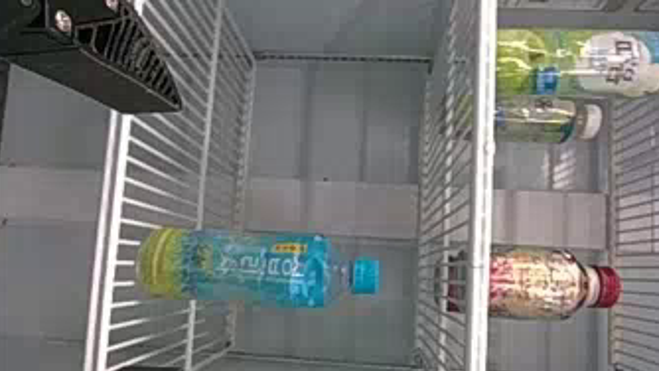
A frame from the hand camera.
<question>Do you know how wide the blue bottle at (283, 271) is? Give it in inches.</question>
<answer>2.2</answer>
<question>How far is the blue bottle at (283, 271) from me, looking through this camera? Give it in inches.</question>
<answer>14.1</answer>
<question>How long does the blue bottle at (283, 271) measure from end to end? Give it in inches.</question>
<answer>8.2</answer>
